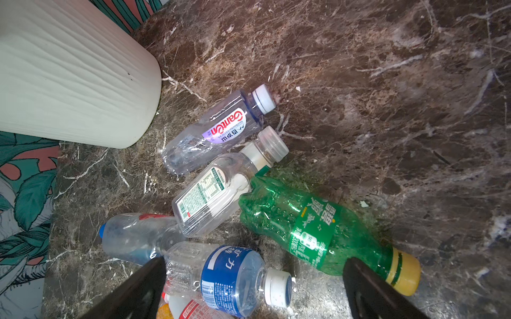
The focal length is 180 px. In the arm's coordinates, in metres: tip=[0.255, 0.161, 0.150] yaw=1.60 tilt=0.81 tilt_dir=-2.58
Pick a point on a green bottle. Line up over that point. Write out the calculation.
Green bottle: pixel (312, 234)
Where the gripper would land: (292, 241)
Gap right in the picture ≈ 0.018 m
Gap up in the picture ≈ 0.006 m
Picture right, in the arm's axes = (cos(yaw), sin(yaw)) = (cos(1.60), sin(1.60)) = (-0.029, 1.000)
Picture up, in the arm's axes = (-sin(yaw), cos(yaw)) = (-1.000, -0.029)
Move = gap right × picture right + gap up × picture up = 0.018 × (-0.029, 1.000) + 0.006 × (-1.000, -0.029) = (-0.007, 0.018) m
Goal = tip + move = (0.255, 0.161) + (-0.007, 0.018) = (0.248, 0.179) m
Length of the move = √((-0.007)² + 0.018²) = 0.019 m
Lined up already (within 0.02 m)? 0.019 < 0.02, so yes
